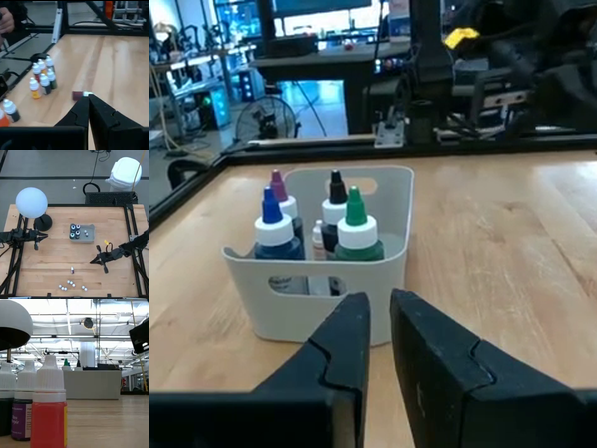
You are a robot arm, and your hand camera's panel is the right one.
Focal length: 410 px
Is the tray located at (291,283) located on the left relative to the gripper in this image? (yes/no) Yes
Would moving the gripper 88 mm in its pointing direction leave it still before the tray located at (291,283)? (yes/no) Yes
